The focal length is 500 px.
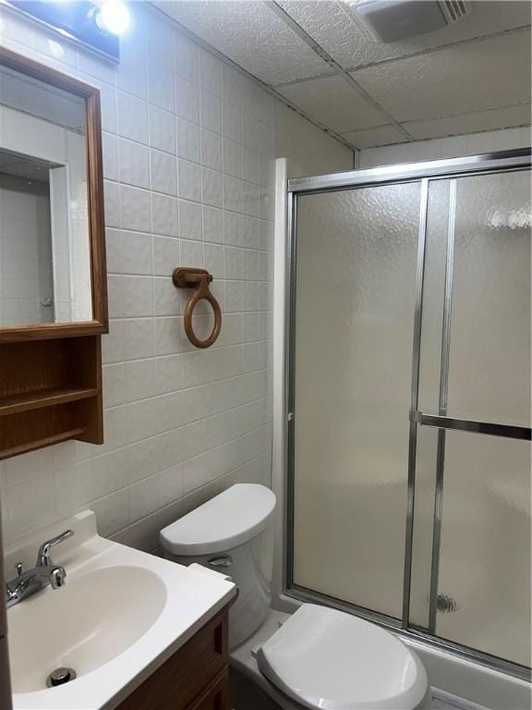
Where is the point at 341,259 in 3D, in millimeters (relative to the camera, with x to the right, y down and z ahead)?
(307, -390, 2051)

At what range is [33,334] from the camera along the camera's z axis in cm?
106

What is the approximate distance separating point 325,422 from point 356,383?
0.76ft

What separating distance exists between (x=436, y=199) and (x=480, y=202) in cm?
15

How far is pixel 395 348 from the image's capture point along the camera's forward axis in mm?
1947

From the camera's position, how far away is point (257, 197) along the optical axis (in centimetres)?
199

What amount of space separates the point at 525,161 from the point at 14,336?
1.58 metres

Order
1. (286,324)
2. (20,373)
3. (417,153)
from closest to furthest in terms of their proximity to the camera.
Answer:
(20,373) < (286,324) < (417,153)

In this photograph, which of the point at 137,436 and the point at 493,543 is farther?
the point at 493,543

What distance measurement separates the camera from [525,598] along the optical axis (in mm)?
1796

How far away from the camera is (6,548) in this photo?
3.79 ft

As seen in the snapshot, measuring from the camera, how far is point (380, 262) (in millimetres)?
1952

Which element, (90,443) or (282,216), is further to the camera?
(282,216)

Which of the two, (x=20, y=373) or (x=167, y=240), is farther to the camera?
(x=167, y=240)

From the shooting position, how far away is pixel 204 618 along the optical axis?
1.08 metres

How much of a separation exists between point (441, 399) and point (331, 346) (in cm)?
50

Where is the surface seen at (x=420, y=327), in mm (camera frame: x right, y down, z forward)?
(575, -101, 1869)

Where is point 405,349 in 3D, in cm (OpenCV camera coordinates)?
(53, -2, 192)

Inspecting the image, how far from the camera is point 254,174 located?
6.43 feet

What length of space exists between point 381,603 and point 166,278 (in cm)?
158

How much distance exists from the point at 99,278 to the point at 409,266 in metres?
1.16

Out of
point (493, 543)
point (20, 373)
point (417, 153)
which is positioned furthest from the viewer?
point (417, 153)

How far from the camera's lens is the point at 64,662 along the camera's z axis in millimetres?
1124
